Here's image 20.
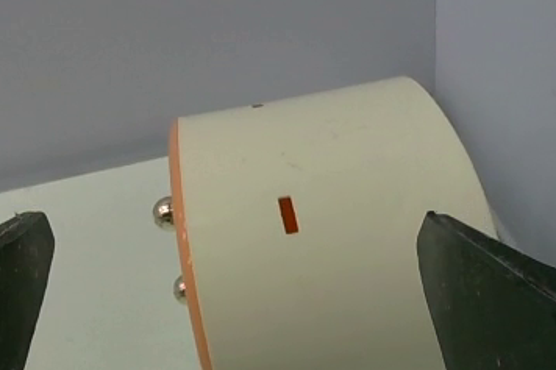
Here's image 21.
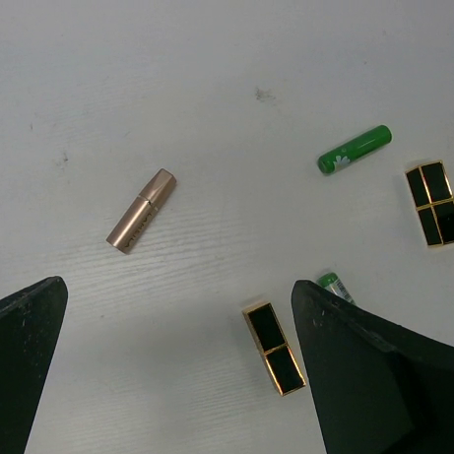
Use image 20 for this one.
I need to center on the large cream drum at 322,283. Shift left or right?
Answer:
right
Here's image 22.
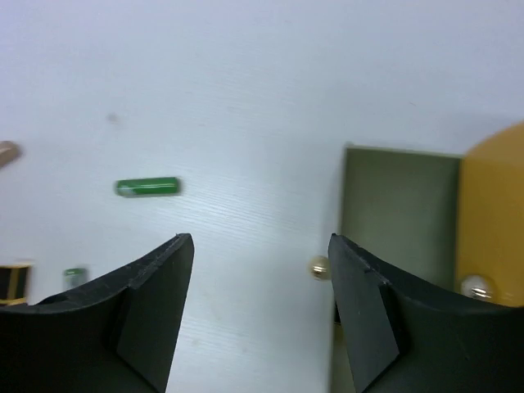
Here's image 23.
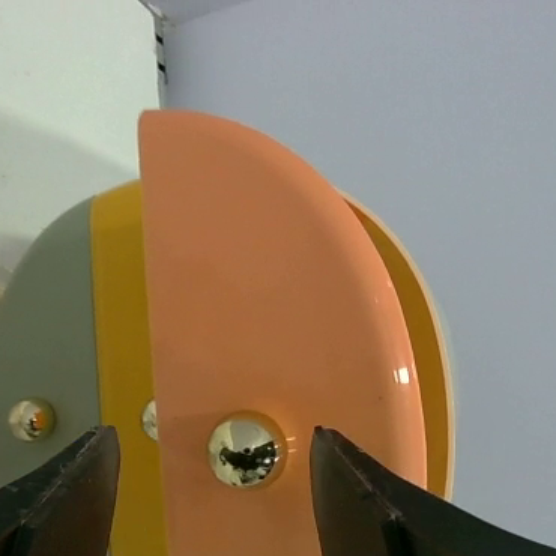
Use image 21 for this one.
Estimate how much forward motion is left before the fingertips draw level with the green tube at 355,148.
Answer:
20.1 centimetres
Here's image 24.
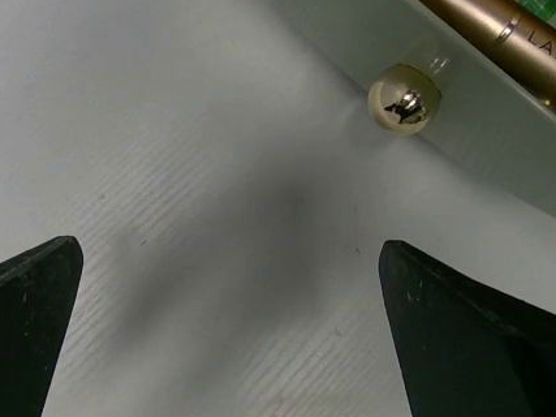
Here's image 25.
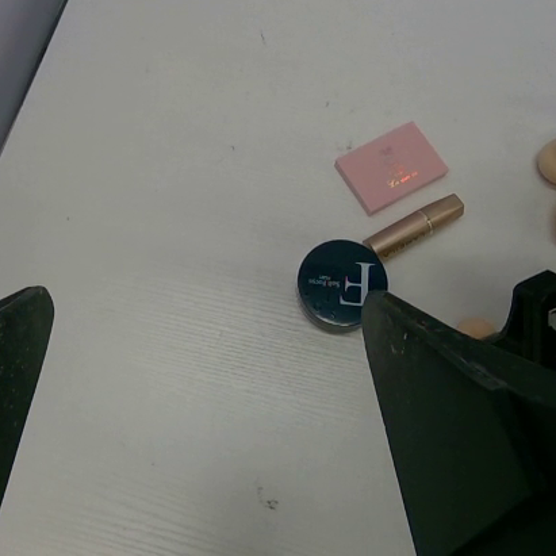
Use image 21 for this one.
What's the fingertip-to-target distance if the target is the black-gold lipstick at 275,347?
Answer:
19.4 centimetres
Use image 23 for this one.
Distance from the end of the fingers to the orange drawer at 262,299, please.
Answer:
4.1 centimetres
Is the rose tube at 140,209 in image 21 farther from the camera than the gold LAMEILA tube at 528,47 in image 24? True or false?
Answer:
true
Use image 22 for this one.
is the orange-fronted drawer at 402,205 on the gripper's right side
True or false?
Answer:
true
